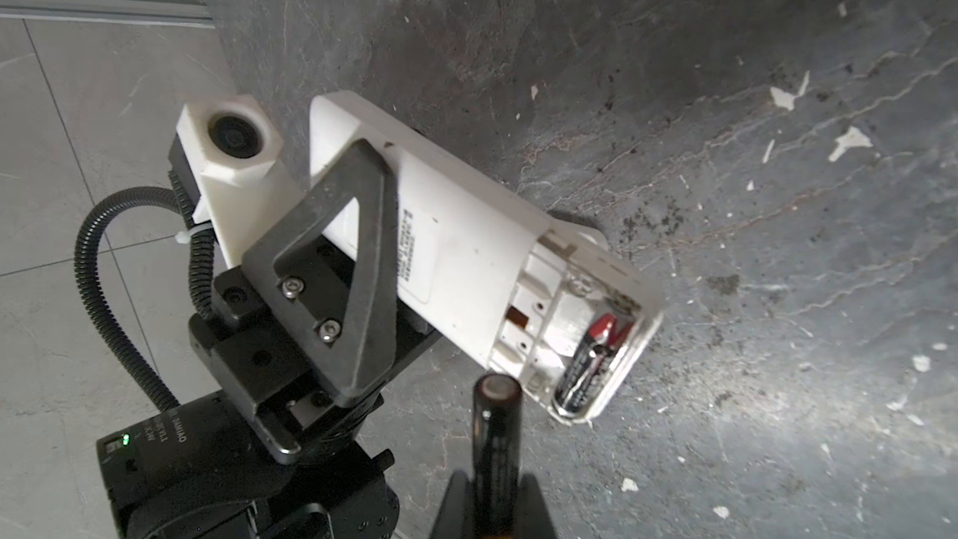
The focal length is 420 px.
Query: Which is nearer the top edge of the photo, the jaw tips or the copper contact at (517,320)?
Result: the copper contact at (517,320)
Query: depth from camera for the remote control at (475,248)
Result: 117 millimetres
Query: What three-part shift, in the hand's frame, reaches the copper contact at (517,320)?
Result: 7 millimetres right, 16 millimetres up, 40 millimetres forward
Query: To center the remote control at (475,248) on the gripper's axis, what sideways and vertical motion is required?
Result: 5 millimetres left, 36 millimetres up
